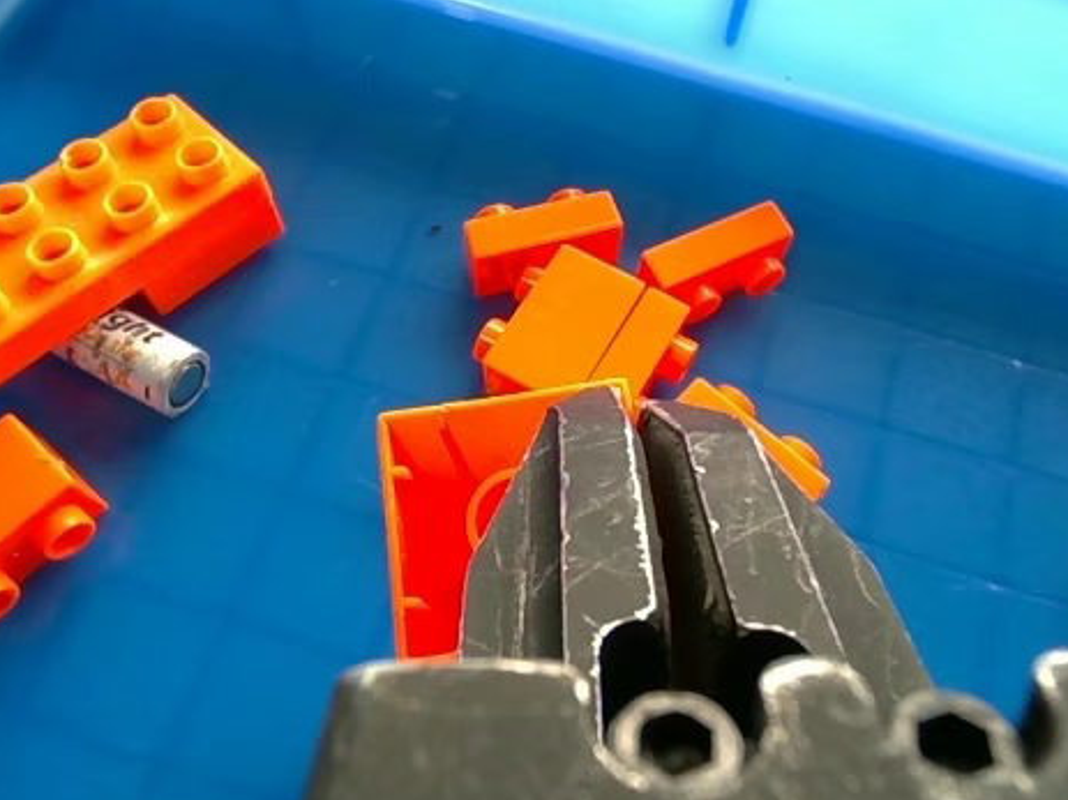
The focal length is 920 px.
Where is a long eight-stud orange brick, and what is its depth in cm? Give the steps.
Position in the image: (84, 229)
Opposite edges: (43, 169), (123, 304)
Size in the image = sqrt((123 - 43)^2 + (304 - 169)^2) = 157 px
Physical size ≈ 3.0 cm
Depth = focal length * physical size / size in the image = 920 * 3.0 / 157 = 17.6 cm
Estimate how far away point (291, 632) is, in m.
0.157
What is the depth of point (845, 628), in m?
0.065
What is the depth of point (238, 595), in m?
0.159
